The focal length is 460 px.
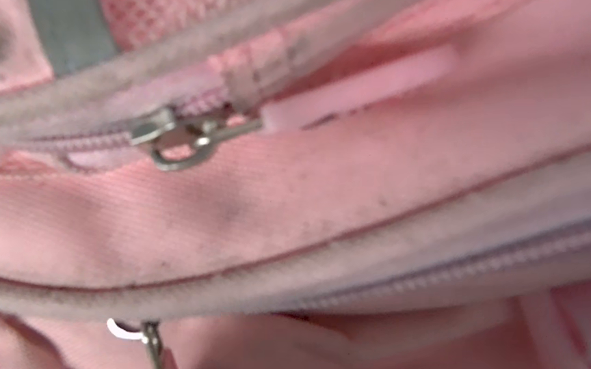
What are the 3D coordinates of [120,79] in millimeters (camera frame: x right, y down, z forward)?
(-24, -13, 58)

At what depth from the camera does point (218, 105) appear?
0.065 meters

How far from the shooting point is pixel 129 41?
59mm

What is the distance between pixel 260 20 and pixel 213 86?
11 mm

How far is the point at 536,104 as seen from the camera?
0.071 metres

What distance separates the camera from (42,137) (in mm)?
63

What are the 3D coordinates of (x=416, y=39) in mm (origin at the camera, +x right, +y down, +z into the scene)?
(16, -20, 70)

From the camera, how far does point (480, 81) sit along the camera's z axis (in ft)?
0.235

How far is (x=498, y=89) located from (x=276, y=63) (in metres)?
0.031

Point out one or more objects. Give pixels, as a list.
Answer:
- metal zip slider (189, 139)

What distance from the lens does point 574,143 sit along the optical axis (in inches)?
2.74

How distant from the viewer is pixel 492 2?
0.071m

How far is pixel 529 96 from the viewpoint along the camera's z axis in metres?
0.071
